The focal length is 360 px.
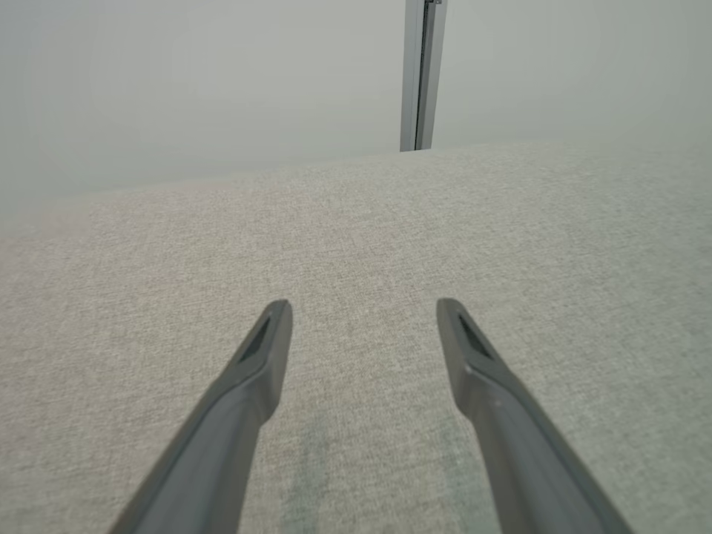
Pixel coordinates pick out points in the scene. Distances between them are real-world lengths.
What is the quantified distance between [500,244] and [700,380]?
0.373ft

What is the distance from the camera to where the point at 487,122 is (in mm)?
681

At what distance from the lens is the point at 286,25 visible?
0.519 metres

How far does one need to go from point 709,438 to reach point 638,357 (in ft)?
0.126

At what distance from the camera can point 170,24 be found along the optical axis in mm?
488

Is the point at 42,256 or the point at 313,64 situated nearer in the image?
the point at 42,256

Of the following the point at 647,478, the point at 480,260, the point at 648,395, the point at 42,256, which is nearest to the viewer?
the point at 647,478

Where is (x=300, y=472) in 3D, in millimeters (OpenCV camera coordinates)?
(-19, 71, 123)

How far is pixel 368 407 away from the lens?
0.139 m

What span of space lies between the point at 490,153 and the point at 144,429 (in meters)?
0.346

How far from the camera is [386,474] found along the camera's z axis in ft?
0.396

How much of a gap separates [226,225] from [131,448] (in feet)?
0.509

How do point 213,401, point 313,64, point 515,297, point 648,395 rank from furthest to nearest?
point 313,64
point 515,297
point 648,395
point 213,401

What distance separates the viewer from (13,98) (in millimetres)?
489

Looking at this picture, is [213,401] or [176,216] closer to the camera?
[213,401]

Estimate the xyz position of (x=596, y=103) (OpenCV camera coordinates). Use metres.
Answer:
(0.476, -0.325, 0.700)

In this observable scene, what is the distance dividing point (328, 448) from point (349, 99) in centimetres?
57.5

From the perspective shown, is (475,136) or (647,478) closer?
(647,478)

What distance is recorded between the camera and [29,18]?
17.62 inches

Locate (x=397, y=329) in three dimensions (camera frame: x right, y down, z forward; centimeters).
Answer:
(1.9, 2.9, 16.8)

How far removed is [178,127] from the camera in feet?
1.844

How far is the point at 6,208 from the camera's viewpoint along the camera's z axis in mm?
563

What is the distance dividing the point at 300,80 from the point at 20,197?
46.0 centimetres
